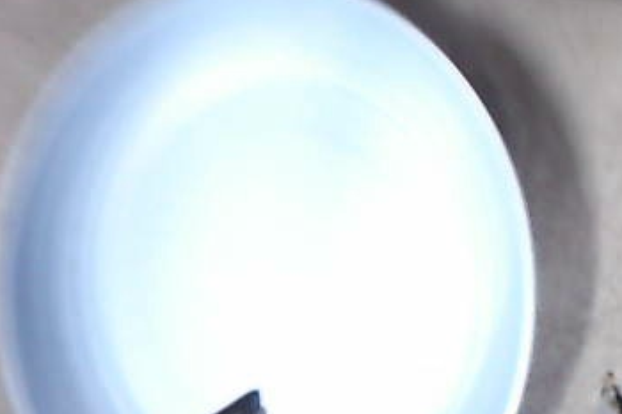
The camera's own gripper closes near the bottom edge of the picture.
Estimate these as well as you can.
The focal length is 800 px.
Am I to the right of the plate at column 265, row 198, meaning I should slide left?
yes
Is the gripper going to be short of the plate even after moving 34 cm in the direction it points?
no
